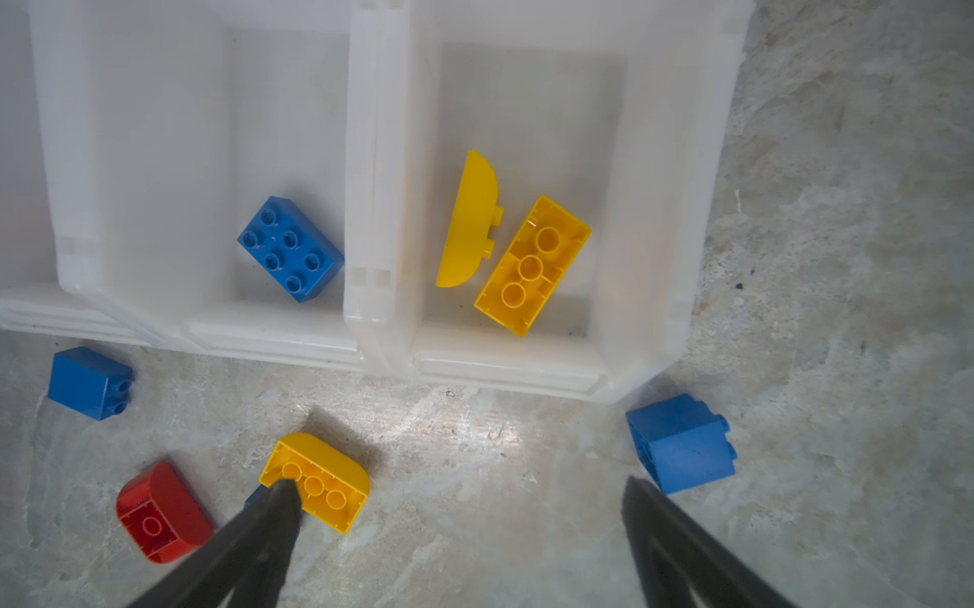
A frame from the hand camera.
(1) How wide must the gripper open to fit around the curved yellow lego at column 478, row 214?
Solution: 0.8 in.
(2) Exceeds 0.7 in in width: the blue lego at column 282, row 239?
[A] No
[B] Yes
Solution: B
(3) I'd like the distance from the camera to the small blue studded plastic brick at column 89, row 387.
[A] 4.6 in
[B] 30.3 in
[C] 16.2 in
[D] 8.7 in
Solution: D
